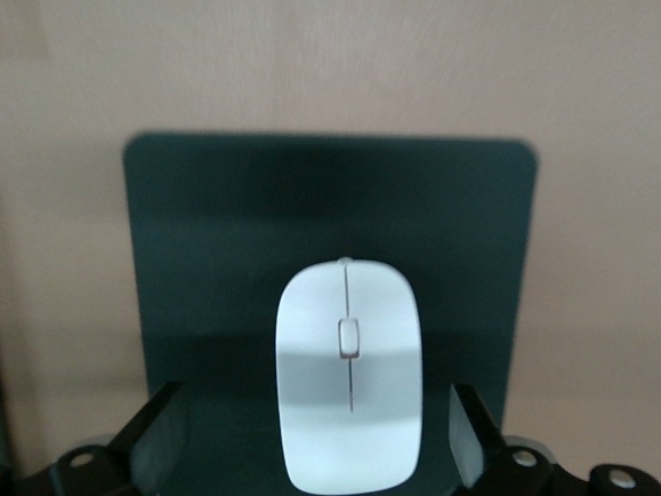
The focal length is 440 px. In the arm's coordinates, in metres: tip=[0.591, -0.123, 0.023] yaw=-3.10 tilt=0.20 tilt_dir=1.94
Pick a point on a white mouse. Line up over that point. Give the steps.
White mouse: at (347, 373)
Where the gripper would land: (320, 356)
Gap right in the image: about 0.012 m
Gap up in the image: about -0.008 m
Image right, in the arm's axes = (cos(yaw), sin(yaw)) = (cos(-3.10), sin(-3.10)) = (-0.999, -0.042)
Image up, in the arm's axes = (-sin(yaw), cos(yaw)) = (0.042, -0.999)
Move = gap right * image right + gap up * image up = 0.012 * (-0.999, -0.042) + (-0.008) * (0.042, -0.999) = (-0.012, 0.007) m
Target = tip + move = (0.591, -0.123) + (-0.012, 0.007) = (0.579, -0.116) m
Length of the move = sqrt((-0.012)^2 + 0.007^2) = 0.014 m
Lined up to begin with (within 0.02 m)? 0.014 < 0.02, so yes
